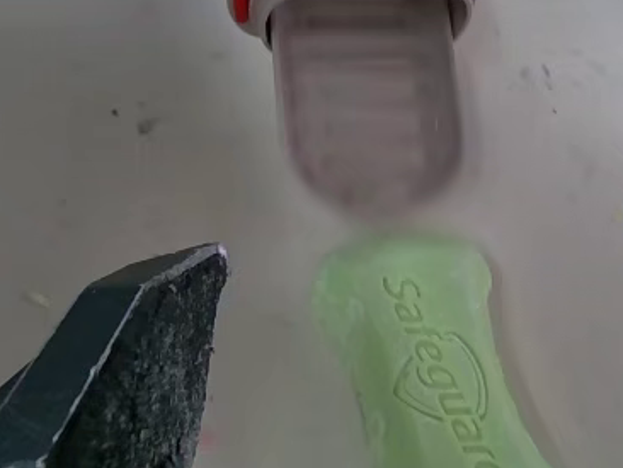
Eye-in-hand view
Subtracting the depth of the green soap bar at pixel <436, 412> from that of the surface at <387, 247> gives 1.1 inches.
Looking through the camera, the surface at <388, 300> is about 6.6 inches away.
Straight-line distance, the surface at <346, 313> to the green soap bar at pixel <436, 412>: 1.4 inches.
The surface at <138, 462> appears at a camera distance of 2.9 inches.
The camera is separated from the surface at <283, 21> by 6.7 inches.
